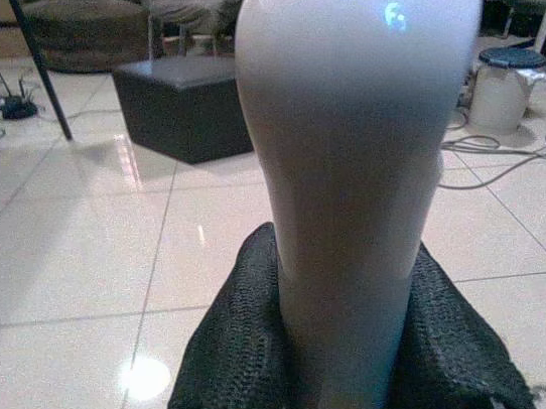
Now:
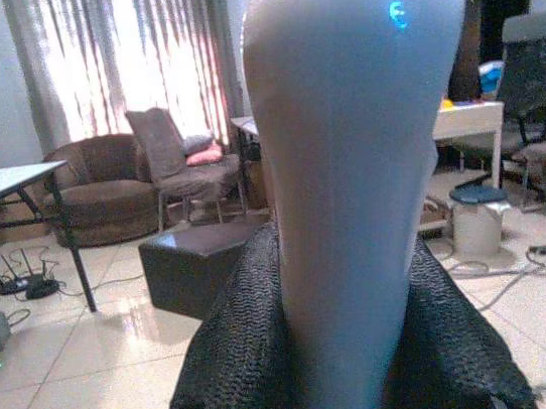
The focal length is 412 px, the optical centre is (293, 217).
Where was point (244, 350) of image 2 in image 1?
on the gripper
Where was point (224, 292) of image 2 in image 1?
on the gripper
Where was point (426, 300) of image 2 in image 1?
on the gripper
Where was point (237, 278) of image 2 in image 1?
on the gripper
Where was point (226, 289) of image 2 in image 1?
on the gripper
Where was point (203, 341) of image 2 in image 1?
on the gripper
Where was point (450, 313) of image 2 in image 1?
on the gripper
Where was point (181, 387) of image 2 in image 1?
on the gripper
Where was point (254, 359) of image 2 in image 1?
on the gripper
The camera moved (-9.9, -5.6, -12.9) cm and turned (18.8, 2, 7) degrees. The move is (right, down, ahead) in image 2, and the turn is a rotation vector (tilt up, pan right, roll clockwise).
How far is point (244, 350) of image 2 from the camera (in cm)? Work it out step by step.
Same point in image 1: it moves with the camera, so can't triangulate
Depth ≈ 5.7 cm
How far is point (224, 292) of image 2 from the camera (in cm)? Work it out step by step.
Same point in image 1: it moves with the camera, so can't triangulate
Depth ≈ 7.0 cm
